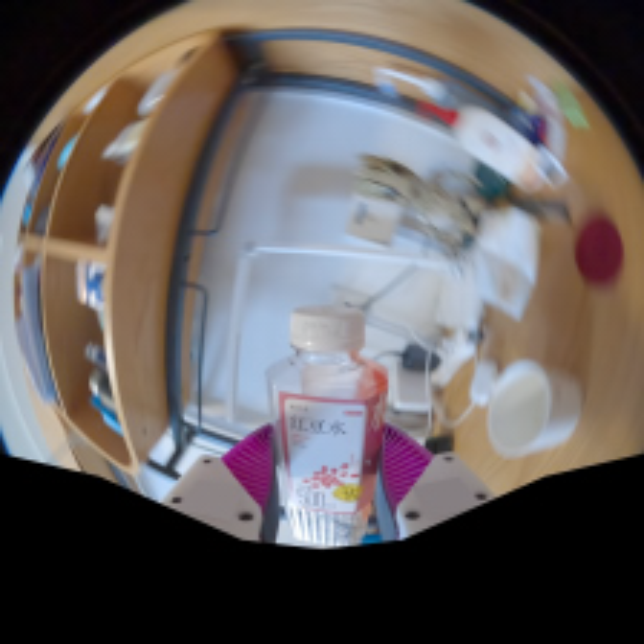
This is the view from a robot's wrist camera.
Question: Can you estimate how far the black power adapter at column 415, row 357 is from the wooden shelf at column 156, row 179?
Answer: 47.2 centimeters

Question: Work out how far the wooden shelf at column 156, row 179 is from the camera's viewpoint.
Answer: 23.2 centimeters

